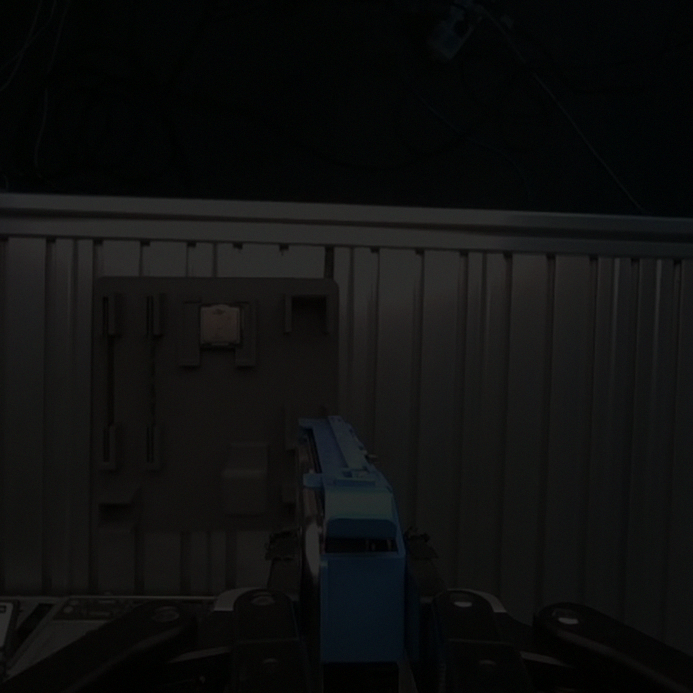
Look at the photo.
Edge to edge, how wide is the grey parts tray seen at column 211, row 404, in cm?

20.5 centimetres.

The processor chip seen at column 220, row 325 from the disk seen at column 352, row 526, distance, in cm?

35.6 centimetres.

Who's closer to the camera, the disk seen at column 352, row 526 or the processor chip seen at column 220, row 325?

The disk.

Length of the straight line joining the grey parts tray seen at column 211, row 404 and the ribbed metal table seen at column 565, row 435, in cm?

31.8 centimetres.

